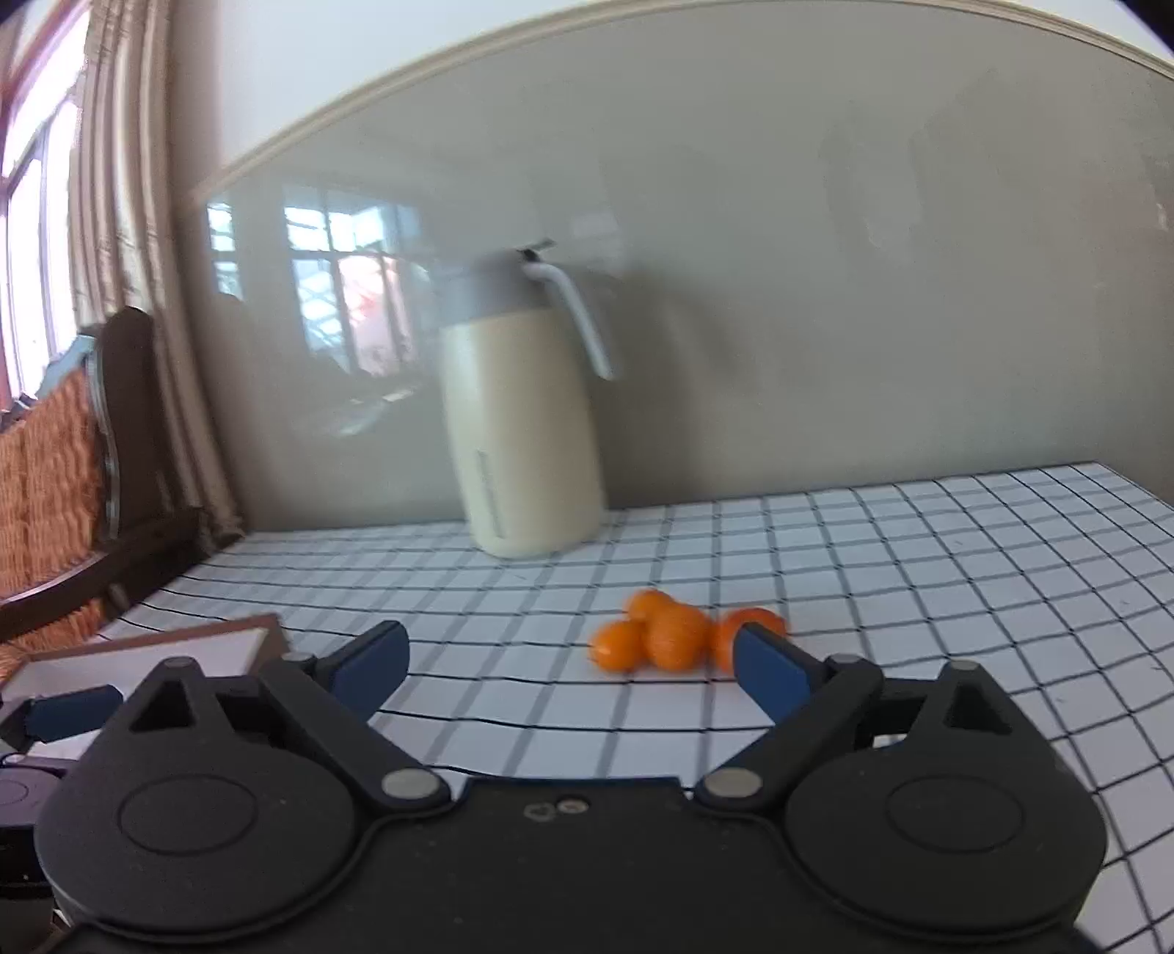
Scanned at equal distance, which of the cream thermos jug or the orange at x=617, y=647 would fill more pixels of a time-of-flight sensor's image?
The cream thermos jug.

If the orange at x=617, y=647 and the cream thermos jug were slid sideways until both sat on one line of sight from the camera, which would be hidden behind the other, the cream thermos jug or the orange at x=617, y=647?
The cream thermos jug.

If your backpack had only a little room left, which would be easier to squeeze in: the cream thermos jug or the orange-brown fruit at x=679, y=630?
The orange-brown fruit.

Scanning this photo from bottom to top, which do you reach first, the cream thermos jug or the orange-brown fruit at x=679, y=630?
The orange-brown fruit.

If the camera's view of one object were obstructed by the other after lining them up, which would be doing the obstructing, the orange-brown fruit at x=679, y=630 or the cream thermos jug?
The orange-brown fruit.

